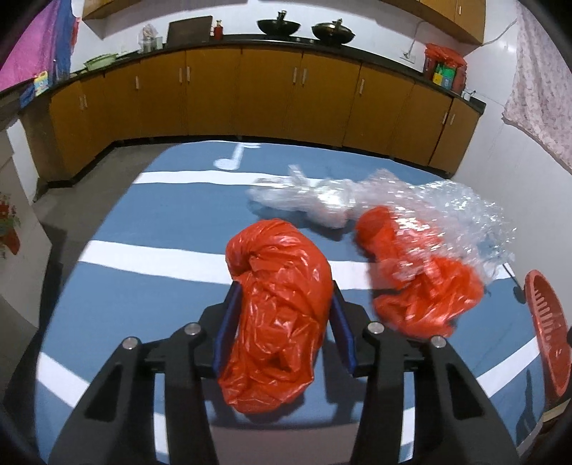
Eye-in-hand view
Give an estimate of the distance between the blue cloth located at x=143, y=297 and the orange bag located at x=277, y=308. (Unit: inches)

4.6 inches

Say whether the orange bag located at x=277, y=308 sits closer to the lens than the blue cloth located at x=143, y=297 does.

yep

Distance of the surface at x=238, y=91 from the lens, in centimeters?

118.8 centimeters

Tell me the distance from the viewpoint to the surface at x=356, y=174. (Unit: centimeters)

30.3 centimeters

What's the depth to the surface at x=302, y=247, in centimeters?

10.8 centimeters

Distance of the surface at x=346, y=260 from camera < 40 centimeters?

yep

